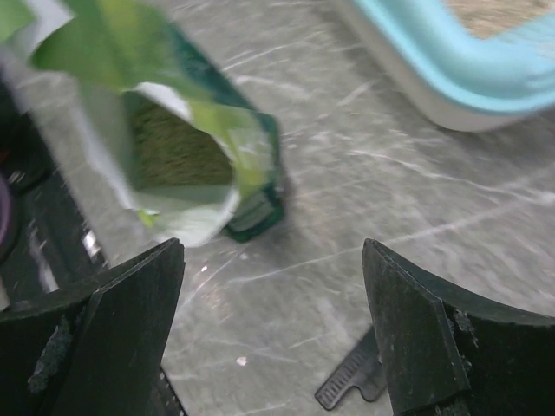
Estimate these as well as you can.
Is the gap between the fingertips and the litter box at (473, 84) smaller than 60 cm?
yes

